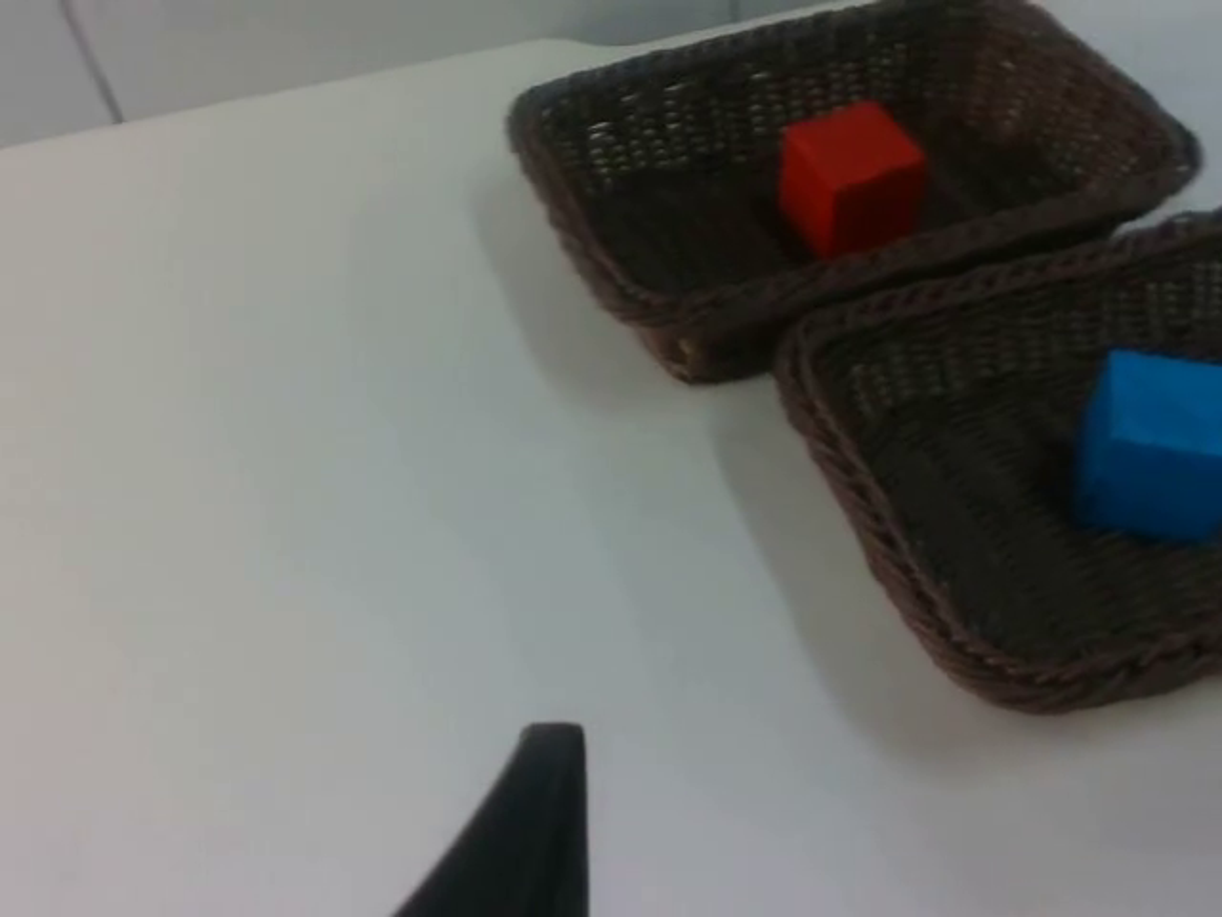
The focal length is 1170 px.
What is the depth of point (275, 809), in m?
0.423
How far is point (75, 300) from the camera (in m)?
0.606
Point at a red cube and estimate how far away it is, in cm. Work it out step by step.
Pixel: (852, 176)
Opposite edges: (780, 201), (924, 157)
Size in the image = √((924 − 780)² + (201 − 157)²) = 151 px
Real size ≈ 7.3 cm
Distance = focal length × real size / size in the image = 1170 × 7.3 / 151 = 56.6 cm
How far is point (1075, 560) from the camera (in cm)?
46.1
